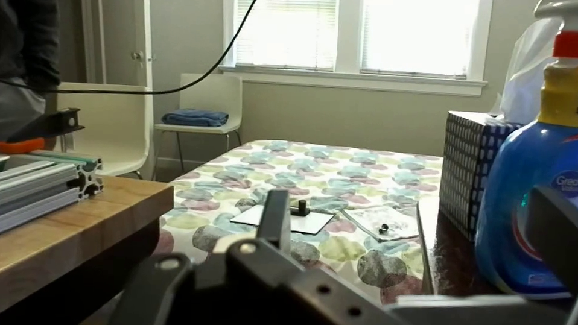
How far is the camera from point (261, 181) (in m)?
1.847

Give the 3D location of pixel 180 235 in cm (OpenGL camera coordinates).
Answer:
(-31.8, -21.5, -134.8)

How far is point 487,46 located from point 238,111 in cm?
178.5

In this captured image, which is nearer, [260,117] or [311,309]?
[311,309]

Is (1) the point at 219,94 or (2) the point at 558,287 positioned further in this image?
(1) the point at 219,94

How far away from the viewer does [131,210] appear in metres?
0.434

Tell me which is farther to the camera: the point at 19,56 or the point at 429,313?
the point at 19,56

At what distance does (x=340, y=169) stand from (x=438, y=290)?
170.0 centimetres

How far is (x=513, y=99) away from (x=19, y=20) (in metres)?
1.523

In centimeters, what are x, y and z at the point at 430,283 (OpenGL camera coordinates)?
(12.8, -11.0, -39.5)

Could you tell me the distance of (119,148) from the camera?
1909 millimetres

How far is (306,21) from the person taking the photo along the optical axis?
3219 millimetres

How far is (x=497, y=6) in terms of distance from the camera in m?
2.826

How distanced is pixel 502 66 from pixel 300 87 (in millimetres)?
1432

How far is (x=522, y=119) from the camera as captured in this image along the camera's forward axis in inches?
17.79

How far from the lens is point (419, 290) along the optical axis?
1125mm

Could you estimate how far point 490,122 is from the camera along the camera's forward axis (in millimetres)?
452

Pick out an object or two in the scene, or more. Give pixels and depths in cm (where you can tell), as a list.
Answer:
- bottle [548, 180]
- patterned tissue box [469, 169]: 46.9 cm
